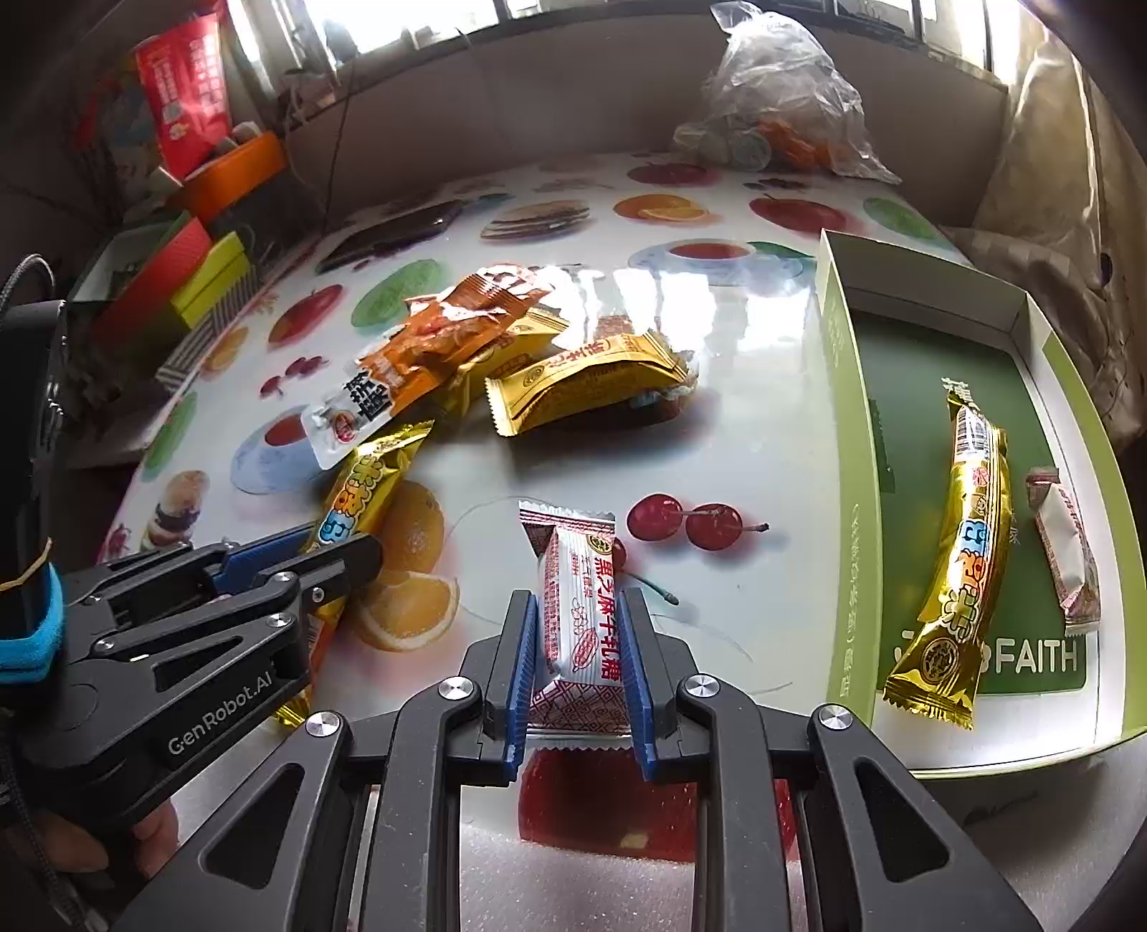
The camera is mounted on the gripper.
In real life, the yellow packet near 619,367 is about 8.0 centimeters long.
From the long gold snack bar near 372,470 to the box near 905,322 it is 27.4 centimeters.
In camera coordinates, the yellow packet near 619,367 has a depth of 16.9 centimeters.
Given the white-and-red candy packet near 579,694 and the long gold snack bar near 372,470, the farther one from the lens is the long gold snack bar.
